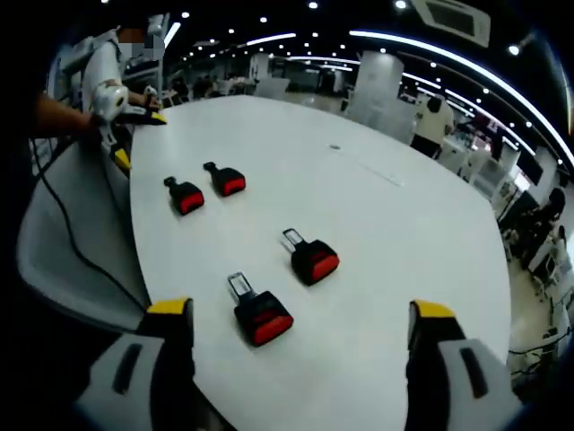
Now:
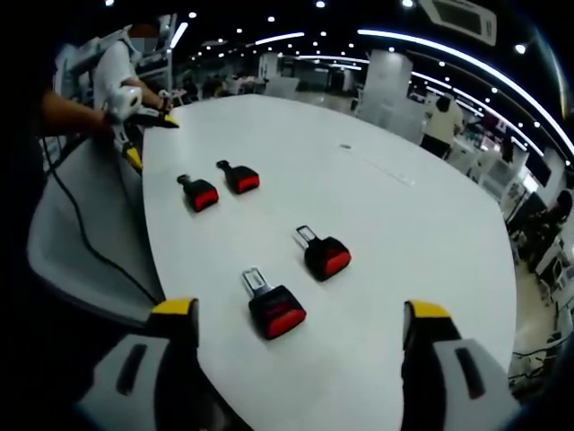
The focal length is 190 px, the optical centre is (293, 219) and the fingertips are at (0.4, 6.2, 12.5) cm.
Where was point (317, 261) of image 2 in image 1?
[304, 265]
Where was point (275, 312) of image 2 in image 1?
[261, 318]
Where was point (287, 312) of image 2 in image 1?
[273, 319]
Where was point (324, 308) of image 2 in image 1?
[312, 313]
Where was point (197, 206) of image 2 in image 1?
[183, 209]
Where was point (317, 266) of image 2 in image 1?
[304, 270]
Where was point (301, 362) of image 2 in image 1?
[290, 366]
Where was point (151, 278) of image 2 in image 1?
[137, 283]
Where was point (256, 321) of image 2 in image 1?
[242, 328]
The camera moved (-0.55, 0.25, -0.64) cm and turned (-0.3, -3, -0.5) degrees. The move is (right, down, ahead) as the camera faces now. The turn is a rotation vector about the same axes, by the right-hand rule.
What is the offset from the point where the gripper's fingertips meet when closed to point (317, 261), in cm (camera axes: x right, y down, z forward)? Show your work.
Same point in image 1: (304, 265)
Lens distortion: small
Without the rotation = (304, 265) rotated by (0.3, 3, 0.5) degrees = (314, 264)
Parallax in x = 314 - 317 = -3 px, too small to triangulate
Depth ≈ 22.9 cm
Right of the camera ≈ 3.0 cm
Down from the camera ≈ 5.3 cm
Offset = (right, down, depth) - fingertips = (3.0, 5.3, 22.9) - (0.4, 6.2, 12.5) = (2.6, -0.9, 10.4) cm
If I closed now, would that point be between the fingertips? no
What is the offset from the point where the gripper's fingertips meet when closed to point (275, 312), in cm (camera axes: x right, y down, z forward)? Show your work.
Same point in image 1: (261, 318)
Lens distortion: too large to triangulate
Depth ≈ 17.2 cm
Right of the camera ≈ -1.8 cm
Down from the camera ≈ 9.2 cm
Offset = (right, down, depth) - fingertips = (-1.8, 9.2, 17.2) - (0.4, 6.2, 12.5) = (-2.2, 3.0, 4.7) cm
If I closed now, would that point be between the fingertips? no
